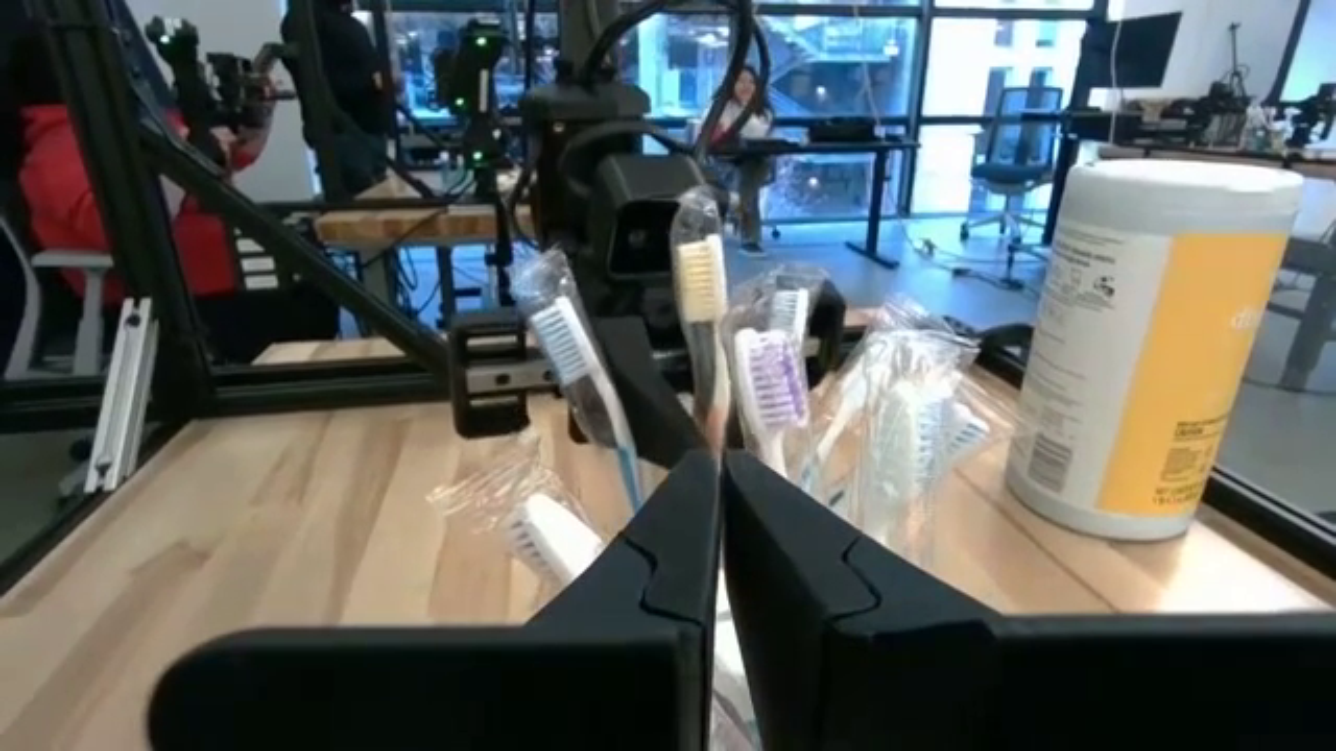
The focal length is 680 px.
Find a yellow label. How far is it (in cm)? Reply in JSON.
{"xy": [1170, 343], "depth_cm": 35.9}
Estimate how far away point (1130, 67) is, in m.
3.459
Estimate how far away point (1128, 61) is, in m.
3.466
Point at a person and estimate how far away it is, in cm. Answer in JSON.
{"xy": [65, 230], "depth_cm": 165.2}
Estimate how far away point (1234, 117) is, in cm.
293.2
